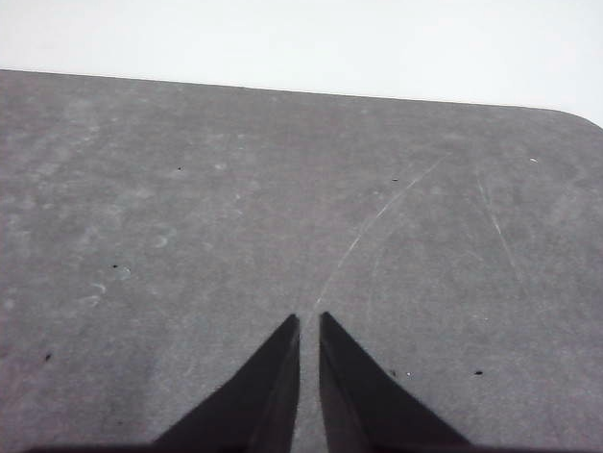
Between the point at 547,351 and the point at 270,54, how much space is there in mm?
554

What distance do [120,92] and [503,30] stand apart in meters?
0.570

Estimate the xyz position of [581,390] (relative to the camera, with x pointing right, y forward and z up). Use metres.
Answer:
(0.169, 0.261, -0.099)

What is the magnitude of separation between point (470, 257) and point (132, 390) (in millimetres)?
272

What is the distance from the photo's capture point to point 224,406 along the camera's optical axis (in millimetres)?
77

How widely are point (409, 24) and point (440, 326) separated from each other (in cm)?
51.0

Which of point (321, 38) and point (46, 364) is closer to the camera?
point (46, 364)

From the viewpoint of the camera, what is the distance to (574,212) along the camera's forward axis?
0.447 m

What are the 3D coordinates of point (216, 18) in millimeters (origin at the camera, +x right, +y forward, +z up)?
(-124, 633, 302)

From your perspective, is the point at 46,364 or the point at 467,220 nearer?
the point at 46,364

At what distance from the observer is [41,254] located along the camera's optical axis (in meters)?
0.319

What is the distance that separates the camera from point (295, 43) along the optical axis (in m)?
0.655

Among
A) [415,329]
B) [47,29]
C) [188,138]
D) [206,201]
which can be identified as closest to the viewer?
[415,329]

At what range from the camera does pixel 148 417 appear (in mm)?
223

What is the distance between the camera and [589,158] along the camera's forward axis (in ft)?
1.880

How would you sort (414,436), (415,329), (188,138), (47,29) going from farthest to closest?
(47,29) > (188,138) > (415,329) > (414,436)

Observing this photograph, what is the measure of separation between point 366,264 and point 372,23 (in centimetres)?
44.8

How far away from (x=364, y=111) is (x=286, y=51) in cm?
15.0

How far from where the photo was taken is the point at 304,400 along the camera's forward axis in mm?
238

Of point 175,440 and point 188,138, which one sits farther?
point 188,138

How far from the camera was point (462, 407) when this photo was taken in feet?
0.799

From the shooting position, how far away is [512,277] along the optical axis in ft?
1.137

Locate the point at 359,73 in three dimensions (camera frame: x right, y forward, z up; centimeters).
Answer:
(9.2, 68.2, 24.1)
